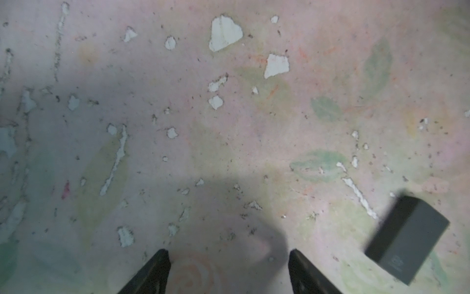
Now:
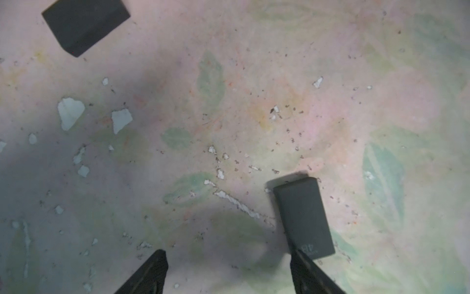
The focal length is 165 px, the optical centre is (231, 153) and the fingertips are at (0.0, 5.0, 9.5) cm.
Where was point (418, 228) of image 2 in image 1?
out of view
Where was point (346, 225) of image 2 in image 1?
[447, 253]
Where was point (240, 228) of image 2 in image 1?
[355, 222]
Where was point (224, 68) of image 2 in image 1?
[394, 61]
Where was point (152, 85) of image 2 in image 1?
[320, 46]
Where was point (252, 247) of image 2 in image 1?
[358, 244]
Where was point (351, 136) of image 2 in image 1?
out of view
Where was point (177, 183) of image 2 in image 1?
[310, 154]
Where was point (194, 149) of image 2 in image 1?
[338, 127]
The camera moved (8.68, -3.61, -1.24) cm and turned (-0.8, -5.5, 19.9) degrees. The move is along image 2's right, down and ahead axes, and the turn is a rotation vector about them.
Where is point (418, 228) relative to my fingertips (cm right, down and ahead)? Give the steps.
Same point in image 1: out of view, so can't triangulate
Estimated depth ≈ 10.2 cm
Right of the camera ≈ 11.7 cm
Down from the camera ≈ 4.3 cm
From the fingertips = (right, down, depth) - fingertips = (11.7, 4.3, 10.2) - (0.0, 5.0, 9.5) = (11.7, -0.7, 0.7) cm
Between the fingers? no
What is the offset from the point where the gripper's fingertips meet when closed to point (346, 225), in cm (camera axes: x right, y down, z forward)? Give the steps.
Same point in image 1: (447, 253)
Lens distortion: small
Corrected for the turn = (447, 253) rotated by (0.8, 5.5, -19.9) degrees = (521, 171)
Shift in x = 521 - 346 = 175 px
Pixels from centre = 521 - 231 = 290 px
Depth = (focal length × move right - pixels from centre × move ahead) / shift = (165 × 8.68 - 290 × (-1.24)) / 175 = (1432.2 - (-359.6)) / 175 = 1791.8 / 175 = 10.2 cm
Right of the camera ≈ 7.2 cm
Down from the camera ≈ 4.2 cm
From the fingertips = (right, down, depth) - fingertips = (7.2, 4.2, 10.2) - (0.0, 5.0, 9.5) = (7.2, -0.8, 0.7) cm
Between the fingers? no
